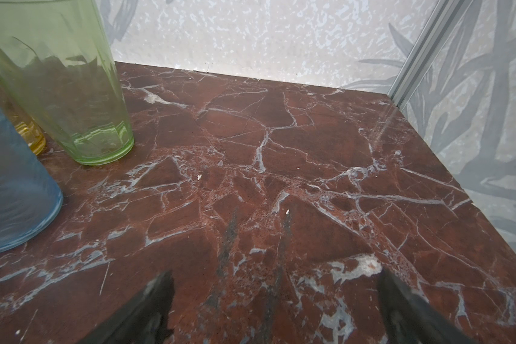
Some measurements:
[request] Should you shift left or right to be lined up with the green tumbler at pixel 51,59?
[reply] left
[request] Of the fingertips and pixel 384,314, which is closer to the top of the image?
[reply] the fingertips
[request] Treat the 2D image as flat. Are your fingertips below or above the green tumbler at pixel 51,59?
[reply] below
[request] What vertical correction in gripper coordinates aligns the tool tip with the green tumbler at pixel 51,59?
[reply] 8.4 cm up
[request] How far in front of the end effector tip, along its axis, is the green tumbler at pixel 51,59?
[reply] 9.8 cm
